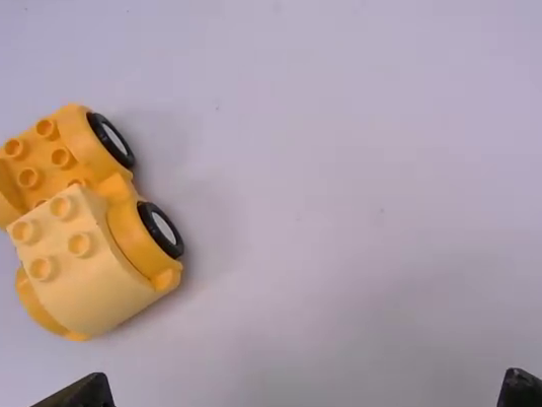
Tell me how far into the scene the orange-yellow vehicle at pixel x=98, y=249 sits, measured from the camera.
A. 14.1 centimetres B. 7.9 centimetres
A
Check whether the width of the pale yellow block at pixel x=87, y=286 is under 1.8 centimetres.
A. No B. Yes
A
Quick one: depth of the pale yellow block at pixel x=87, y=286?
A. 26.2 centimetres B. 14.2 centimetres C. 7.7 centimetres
B
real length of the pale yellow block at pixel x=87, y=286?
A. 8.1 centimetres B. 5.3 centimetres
B
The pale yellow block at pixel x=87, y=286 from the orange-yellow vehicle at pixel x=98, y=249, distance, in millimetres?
14 millimetres
